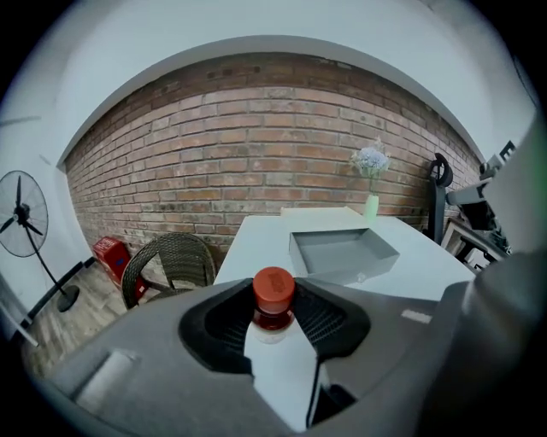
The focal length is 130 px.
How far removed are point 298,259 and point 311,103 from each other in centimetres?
56.1

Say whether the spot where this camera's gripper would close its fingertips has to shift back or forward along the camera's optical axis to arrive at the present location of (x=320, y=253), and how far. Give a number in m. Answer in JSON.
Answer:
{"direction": "forward", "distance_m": 0.207}

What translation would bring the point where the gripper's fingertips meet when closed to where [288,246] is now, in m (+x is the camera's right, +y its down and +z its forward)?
(0.035, 0.031, 0.256)

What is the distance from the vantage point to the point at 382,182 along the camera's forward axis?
1.678ft

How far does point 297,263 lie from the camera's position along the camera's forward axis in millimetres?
256

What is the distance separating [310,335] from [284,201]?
506mm

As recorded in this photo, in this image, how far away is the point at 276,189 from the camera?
53.1 centimetres

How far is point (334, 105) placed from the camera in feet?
1.30

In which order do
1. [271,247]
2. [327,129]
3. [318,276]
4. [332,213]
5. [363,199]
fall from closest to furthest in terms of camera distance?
[318,276] < [271,247] < [332,213] < [327,129] < [363,199]

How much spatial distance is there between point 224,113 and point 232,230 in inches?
20.21

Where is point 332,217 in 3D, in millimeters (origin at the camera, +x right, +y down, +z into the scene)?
(178, 1, 368)

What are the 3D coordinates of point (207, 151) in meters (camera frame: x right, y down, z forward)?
(-0.275, -0.272, 0.467)

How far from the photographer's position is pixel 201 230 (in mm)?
606

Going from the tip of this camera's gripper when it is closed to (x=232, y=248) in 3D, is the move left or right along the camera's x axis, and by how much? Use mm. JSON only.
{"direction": "left", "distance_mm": 122}

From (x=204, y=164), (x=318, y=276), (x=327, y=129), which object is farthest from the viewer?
(x=204, y=164)

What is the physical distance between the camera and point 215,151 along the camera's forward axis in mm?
469

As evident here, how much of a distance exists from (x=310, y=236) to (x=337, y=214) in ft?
0.44

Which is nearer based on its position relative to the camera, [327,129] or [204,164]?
[327,129]

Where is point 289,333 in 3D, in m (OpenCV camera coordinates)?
(0.023, 0.173, 0.153)

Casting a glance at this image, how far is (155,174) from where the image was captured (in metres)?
0.49

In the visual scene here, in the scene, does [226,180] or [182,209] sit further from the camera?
[182,209]

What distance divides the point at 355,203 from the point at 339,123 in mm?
364

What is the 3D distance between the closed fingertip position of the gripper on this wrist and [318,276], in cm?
12.1

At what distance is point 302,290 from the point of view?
80 mm

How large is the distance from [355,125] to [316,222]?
47.0 cm

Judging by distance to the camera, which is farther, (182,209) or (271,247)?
(182,209)

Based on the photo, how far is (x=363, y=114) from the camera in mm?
402
